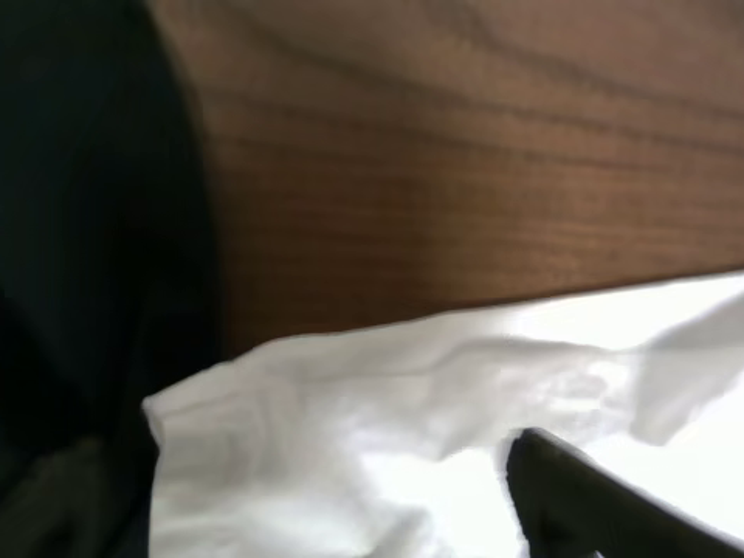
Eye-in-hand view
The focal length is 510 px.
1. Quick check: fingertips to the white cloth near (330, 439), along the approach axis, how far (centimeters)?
About 4.0 centimeters.
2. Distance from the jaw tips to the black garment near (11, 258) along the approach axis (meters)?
0.047 meters more.
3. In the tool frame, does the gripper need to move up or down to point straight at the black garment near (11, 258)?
It's up in the gripper's frame.
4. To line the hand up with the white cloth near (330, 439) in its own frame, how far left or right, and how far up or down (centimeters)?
It's 0.8 centimeters to the right and 3.4 centimeters down in the gripper's frame.
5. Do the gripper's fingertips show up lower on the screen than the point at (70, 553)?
No.
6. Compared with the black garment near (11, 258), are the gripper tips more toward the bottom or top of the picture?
The gripper tips are closer to the bottom edge than the black garment near (11, 258).
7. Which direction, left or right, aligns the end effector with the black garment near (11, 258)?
Left, judging by the image.
